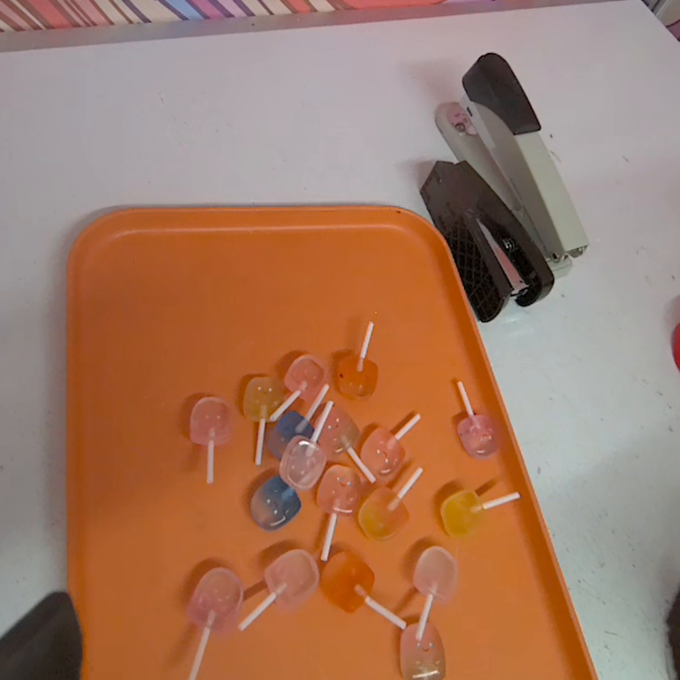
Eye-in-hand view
Prompt: Does the stapler located at (500, 203) fit in 140 millimeters of space side to side?
Response: yes

Prompt: Figure out whether the stapler located at (500, 203) or the orange tray located at (199, 292) is nearer the camera.
Response: the orange tray

